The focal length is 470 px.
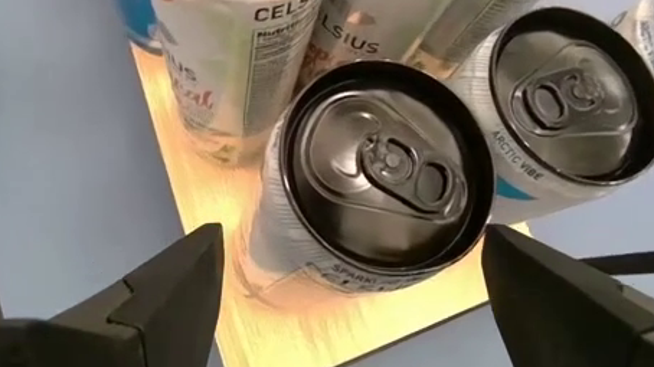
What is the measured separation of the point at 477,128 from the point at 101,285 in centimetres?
23.5

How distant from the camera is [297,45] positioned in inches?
6.08

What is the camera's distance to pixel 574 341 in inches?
2.98

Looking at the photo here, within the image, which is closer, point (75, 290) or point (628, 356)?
point (628, 356)

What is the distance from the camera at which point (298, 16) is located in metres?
0.13

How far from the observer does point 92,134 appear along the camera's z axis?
277mm

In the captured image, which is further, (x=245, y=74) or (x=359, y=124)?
(x=245, y=74)

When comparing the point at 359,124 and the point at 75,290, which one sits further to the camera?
the point at 75,290

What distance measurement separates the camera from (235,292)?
241 mm

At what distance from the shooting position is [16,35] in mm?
280

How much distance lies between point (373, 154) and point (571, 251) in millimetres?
307

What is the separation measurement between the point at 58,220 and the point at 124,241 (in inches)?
1.54

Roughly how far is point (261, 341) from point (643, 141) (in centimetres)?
18.7

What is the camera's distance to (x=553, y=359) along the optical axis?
3.18 inches

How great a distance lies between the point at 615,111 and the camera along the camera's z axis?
13.0cm

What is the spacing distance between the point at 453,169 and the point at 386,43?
8.4cm

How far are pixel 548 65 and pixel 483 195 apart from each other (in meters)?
0.05

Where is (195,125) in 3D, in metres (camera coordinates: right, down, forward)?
(-0.059, -0.026, 0.206)

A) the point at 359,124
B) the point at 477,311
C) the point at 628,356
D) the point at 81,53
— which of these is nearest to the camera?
the point at 628,356

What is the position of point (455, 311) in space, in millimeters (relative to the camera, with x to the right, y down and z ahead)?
(73, 72, 269)

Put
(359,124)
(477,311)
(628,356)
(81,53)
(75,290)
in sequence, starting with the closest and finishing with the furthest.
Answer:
(628,356), (359,124), (75,290), (81,53), (477,311)

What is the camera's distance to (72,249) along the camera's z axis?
26.3cm

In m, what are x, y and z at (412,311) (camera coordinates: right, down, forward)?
(0.047, 0.071, 0.262)
